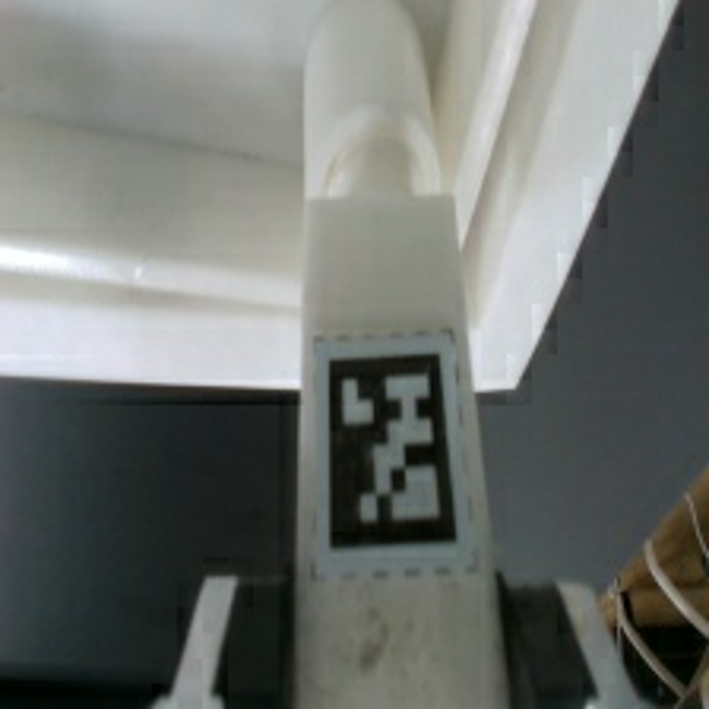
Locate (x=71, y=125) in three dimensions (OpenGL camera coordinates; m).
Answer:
(-0.079, 0.035, -0.138)

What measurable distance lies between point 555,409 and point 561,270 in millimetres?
101

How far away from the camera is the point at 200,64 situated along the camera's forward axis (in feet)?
0.432

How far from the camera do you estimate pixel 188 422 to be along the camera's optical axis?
0.696ft

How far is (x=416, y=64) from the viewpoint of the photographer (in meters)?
0.115

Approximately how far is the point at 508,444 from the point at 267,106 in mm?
150

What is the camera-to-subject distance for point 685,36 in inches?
5.45

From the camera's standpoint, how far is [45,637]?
316mm

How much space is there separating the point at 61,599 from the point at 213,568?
0.091 m

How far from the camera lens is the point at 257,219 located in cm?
13.6

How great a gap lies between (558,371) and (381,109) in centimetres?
13.5

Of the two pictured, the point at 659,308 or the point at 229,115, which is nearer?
the point at 229,115

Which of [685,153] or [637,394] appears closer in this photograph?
[685,153]

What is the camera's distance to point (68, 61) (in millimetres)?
129

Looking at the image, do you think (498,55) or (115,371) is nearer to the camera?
(498,55)

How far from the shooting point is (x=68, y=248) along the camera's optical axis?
0.124m

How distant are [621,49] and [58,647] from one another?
0.363 meters

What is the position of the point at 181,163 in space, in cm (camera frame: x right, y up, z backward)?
(-4.9, 2.9, -14.0)

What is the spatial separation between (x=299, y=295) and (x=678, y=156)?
12.3cm

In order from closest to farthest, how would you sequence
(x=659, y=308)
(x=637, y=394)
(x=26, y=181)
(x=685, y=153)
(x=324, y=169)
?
(x=324, y=169), (x=26, y=181), (x=685, y=153), (x=659, y=308), (x=637, y=394)

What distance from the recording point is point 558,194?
12.0 cm

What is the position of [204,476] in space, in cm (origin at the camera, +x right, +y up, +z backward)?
(-7.3, -3.4, -23.4)

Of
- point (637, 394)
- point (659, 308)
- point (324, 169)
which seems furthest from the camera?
point (637, 394)
